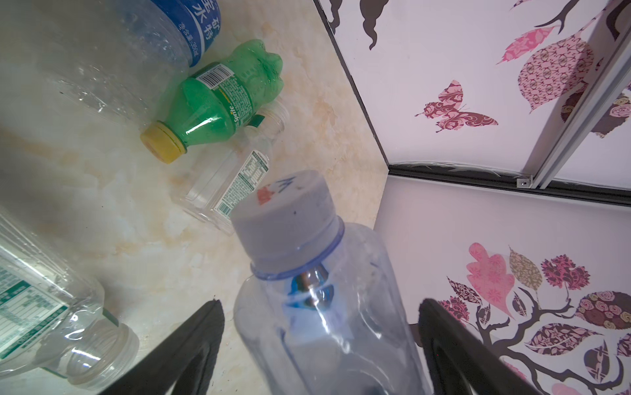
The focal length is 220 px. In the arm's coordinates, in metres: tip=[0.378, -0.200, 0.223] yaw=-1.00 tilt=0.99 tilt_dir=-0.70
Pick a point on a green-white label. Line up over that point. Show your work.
Green-white label: at (255, 168)
Going straight down, the gripper lands at: (133, 217)
Error right in the image ≈ 0.095 m
Error up in the image ≈ 0.039 m
Image right, in the arm's axes = (cos(yaw), sin(yaw)) = (cos(-1.00), sin(-1.00)) = (0.540, -0.841)
Image up, in the arm's axes = (-sin(yaw), cos(yaw)) = (0.841, 0.540)
Move = error right * image right + error up * image up = 0.095 * (0.540, -0.841) + 0.039 * (0.841, 0.540) = (0.084, -0.059) m
New position = tip + move = (0.378, -0.200) + (0.084, -0.059) = (0.462, -0.259) m
Distance to move = sqrt(0.084^2 + (-0.059)^2) = 0.103 m
Lined up to begin with (within 0.02 m)? 0.103 >= 0.02, so no
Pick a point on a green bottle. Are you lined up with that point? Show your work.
Green bottle: at (220, 96)
Going straight down, the gripper lands at: (133, 217)
Error right in the image ≈ 0.059 m
Error up in the image ≈ 0.103 m
Image right, in the arm's axes = (cos(yaw), sin(yaw)) = (cos(-1.00), sin(-1.00)) = (0.540, -0.841)
Image up, in the arm's axes = (-sin(yaw), cos(yaw)) = (0.841, 0.540)
Move = error right * image right + error up * image up = 0.059 * (0.540, -0.841) + 0.103 * (0.841, 0.540) = (0.118, 0.006) m
New position = tip + move = (0.378, -0.200) + (0.118, 0.006) = (0.496, -0.194) m
Distance to move = sqrt(0.118^2 + 0.006^2) = 0.118 m
Lined up (within 0.02 m)? 0.118 >= 0.02, so no
